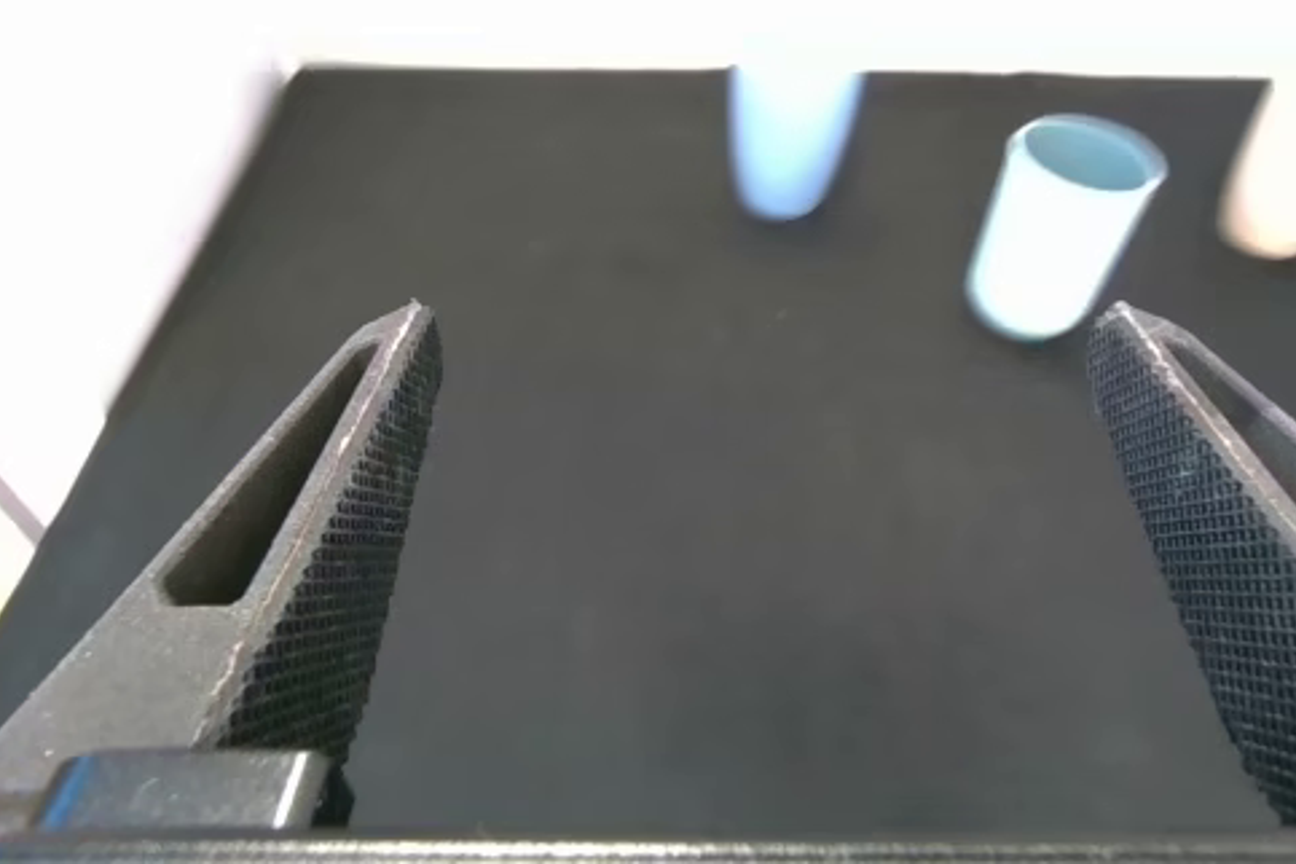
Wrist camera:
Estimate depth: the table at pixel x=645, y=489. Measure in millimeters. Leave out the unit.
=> 394
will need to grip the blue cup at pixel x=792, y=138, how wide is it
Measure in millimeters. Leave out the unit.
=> 69
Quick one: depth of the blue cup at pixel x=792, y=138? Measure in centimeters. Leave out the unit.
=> 50.1
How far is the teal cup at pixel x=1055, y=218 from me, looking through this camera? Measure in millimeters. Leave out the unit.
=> 415
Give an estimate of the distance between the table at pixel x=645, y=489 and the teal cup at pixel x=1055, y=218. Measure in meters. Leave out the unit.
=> 0.235
